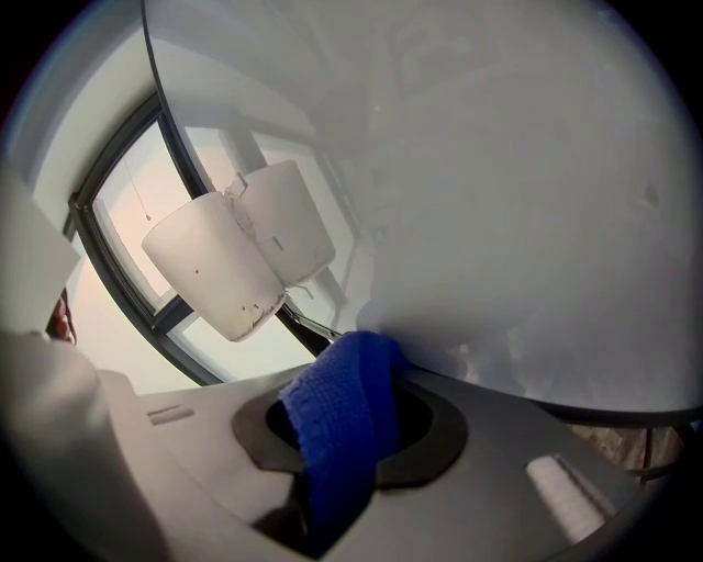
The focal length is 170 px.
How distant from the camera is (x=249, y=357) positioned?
766 mm

